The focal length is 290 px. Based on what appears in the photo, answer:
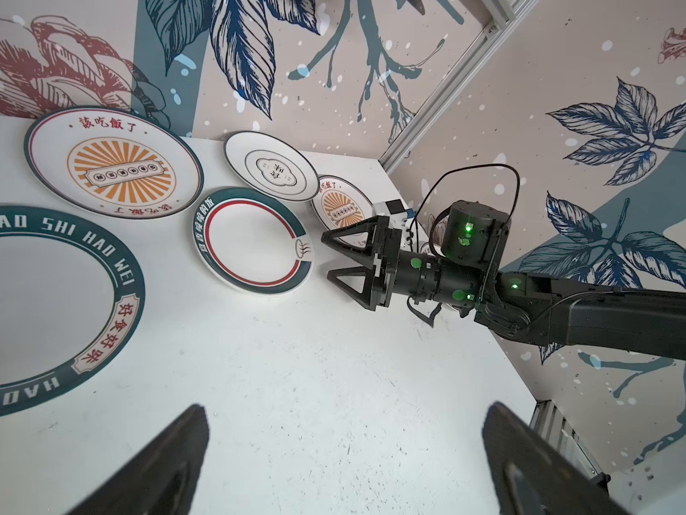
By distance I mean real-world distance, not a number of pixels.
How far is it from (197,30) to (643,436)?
3.454 ft

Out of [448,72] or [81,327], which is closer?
[81,327]

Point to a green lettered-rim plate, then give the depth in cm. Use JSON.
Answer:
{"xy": [24, 307], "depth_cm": 25.4}

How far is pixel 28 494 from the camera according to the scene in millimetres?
211

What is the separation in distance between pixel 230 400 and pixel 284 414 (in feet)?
0.211

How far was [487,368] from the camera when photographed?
623mm

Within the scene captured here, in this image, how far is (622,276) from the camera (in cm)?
56.9

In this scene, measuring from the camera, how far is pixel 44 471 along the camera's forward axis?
220 mm

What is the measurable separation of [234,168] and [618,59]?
721 millimetres

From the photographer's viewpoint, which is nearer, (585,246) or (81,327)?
(81,327)

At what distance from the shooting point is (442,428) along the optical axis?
1.519 feet

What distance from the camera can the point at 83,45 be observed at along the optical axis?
33.4 centimetres

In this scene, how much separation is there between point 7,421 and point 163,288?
0.146 metres

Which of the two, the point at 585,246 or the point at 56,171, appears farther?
the point at 585,246

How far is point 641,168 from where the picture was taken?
0.524 meters

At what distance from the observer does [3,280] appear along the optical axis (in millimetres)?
255

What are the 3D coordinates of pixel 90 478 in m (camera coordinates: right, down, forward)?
(-0.198, 0.162, 0.230)

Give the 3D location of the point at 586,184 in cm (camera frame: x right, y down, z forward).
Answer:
(49.7, -13.9, 58.2)
